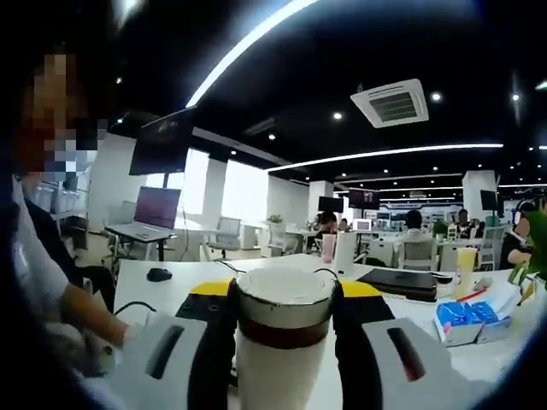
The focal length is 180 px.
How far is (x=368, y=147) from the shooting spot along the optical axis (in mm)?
3750

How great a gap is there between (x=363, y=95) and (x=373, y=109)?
0.346 metres

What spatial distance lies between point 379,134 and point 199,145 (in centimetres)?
443.8

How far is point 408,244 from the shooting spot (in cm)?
164.2

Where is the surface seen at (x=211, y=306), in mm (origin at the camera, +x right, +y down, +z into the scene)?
(-35, 52, 71)

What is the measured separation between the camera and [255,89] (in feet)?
8.014

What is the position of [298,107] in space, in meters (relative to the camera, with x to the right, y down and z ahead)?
(0.273, -1.586, 2.827)

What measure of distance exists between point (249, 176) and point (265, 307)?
574.9 cm

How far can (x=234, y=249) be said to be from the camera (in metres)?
3.050

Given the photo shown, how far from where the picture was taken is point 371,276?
65.3 centimetres

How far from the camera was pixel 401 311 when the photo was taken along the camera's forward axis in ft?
1.197

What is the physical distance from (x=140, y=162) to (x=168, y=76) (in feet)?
7.077

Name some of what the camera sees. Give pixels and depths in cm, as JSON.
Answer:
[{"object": "black folder", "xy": [406, 284], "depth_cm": 50.8}, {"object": "cup lid", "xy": [285, 295], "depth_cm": 8.3}, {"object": "mouse", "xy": [159, 274], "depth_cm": 46.0}]

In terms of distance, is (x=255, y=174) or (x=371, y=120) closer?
(x=371, y=120)

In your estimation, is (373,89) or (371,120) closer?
(373,89)

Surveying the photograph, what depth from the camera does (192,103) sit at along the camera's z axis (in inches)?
89.92

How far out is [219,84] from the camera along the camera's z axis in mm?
2313

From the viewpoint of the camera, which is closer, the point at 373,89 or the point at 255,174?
the point at 373,89
